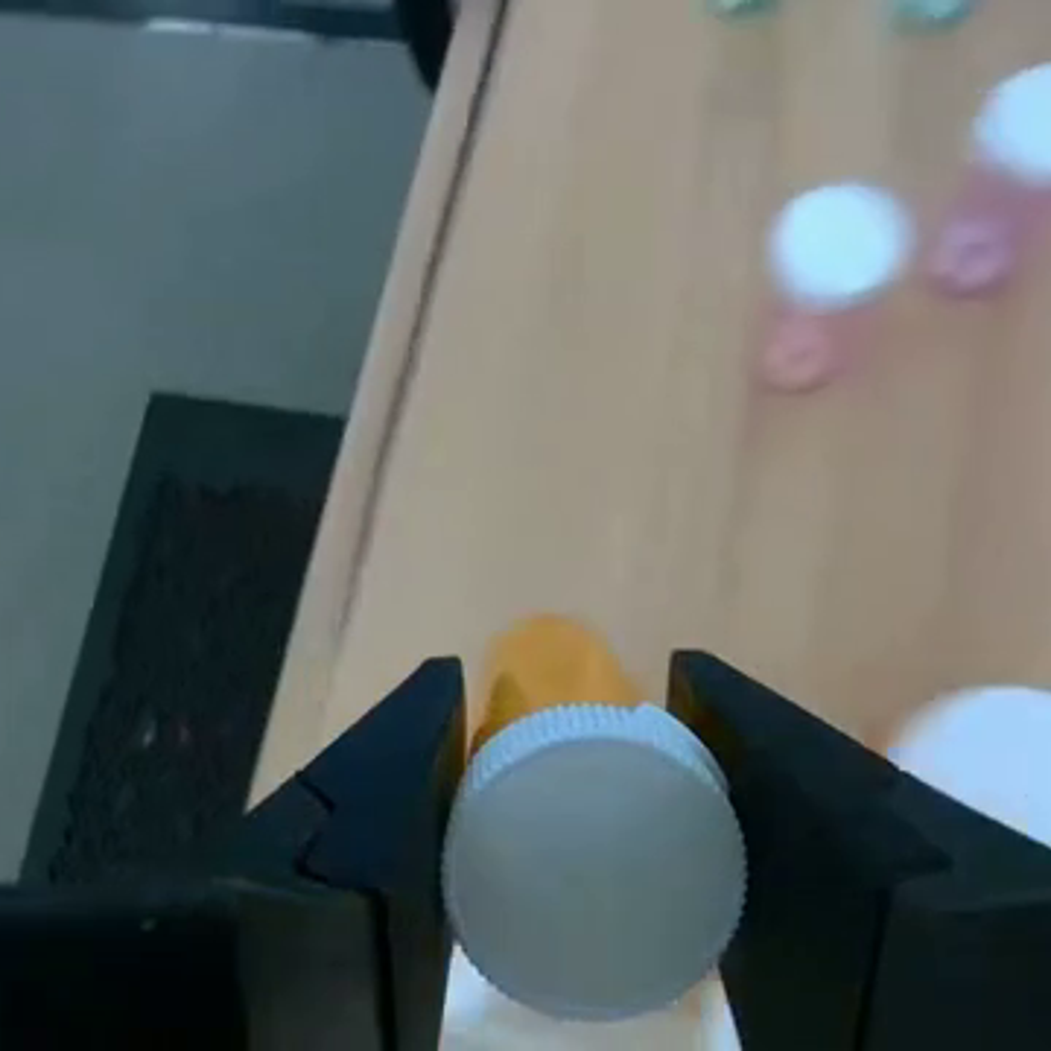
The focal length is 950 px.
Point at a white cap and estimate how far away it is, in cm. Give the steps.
Pixel: (594, 856)
Edge pixels: (445, 862), (742, 862)
Apparent size = 742 - 445 = 297 px
Physical size ≈ 2.4 cm
Depth = focal length * physical size / apparent size = 950 * 2.4 / 297 = 7.7 cm
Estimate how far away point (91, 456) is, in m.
1.44
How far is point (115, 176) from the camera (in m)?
1.56
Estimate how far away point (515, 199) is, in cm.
28.5
